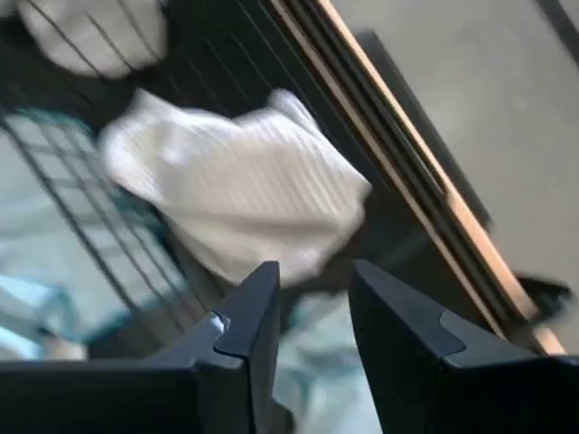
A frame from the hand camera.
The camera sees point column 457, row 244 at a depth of 15 in.
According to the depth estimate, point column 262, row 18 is 16 in from the camera.
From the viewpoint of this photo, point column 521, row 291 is 15 in away.
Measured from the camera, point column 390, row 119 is 15 in away.
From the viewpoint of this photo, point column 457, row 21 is 53 in away.
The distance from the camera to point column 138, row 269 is 15 in.
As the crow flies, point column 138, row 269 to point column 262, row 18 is 11 in.
